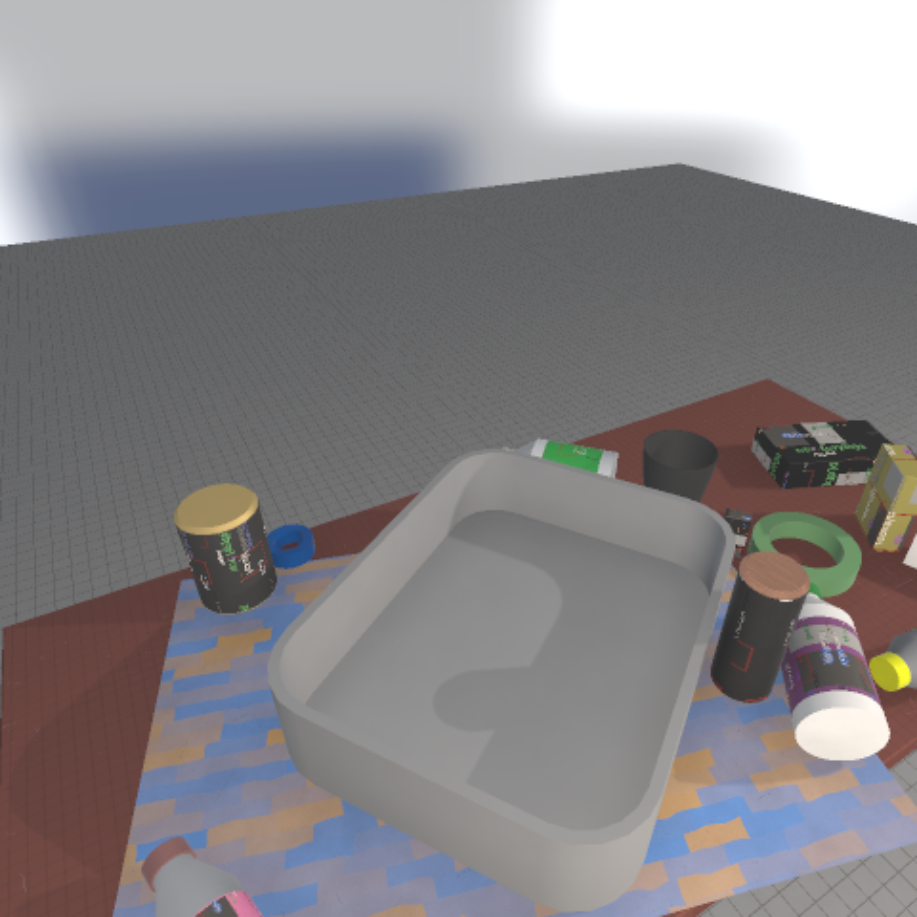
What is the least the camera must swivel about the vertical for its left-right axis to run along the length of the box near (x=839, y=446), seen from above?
around 4°
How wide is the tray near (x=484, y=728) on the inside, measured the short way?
around 11.2 inches
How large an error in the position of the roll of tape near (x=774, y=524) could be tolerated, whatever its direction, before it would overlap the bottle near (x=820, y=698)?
around 1.4 inches
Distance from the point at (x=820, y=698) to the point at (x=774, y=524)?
around 10.4 inches
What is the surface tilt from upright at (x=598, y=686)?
around 90°
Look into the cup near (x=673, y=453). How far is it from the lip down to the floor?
around 3.5 inches
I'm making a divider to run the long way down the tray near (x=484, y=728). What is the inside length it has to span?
around 13.9 inches
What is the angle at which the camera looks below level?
around 34°
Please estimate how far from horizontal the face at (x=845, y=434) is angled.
around 0°
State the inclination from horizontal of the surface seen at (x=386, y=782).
around 90°
